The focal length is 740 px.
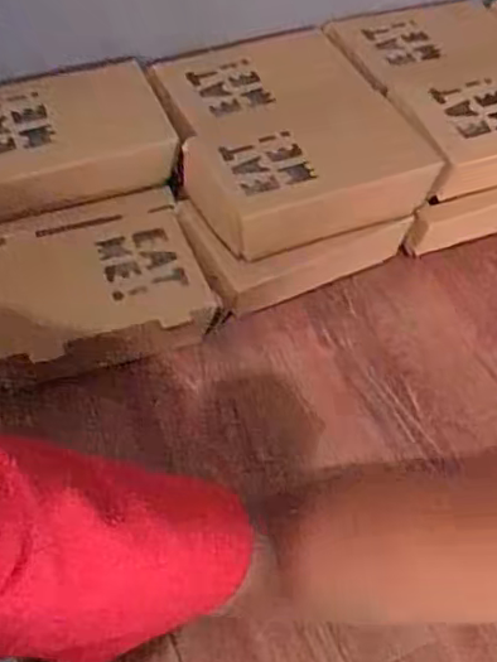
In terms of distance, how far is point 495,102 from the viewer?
1.746 feet

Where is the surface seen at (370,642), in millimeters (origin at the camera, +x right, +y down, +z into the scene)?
(63, 162, 392)

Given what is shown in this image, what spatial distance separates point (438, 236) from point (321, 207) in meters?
0.145

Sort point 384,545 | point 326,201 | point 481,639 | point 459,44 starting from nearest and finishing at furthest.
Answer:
point 384,545 < point 481,639 < point 326,201 < point 459,44

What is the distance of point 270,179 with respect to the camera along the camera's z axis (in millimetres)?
472

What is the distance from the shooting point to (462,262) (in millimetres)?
585

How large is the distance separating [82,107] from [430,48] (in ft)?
0.927

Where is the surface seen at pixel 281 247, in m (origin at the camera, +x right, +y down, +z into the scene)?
(0.022, -0.056, 0.492)

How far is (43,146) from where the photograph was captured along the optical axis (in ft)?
1.643

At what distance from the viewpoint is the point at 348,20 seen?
616mm

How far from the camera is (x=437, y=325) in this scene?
0.533 metres

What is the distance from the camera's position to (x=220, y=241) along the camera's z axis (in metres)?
0.514

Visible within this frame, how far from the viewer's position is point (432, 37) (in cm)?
60.0

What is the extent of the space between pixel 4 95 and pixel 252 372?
0.873 feet

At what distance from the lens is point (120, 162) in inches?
20.21

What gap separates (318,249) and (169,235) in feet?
0.344

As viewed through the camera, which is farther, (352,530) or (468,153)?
(468,153)

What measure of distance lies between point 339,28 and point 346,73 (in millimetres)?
72

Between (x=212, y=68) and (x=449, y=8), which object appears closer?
(x=212, y=68)

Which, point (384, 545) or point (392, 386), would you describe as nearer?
point (384, 545)

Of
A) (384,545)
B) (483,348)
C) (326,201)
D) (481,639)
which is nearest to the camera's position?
(384,545)

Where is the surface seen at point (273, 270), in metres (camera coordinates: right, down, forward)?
(0.016, -0.040, 0.490)

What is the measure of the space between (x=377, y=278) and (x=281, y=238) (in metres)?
0.109
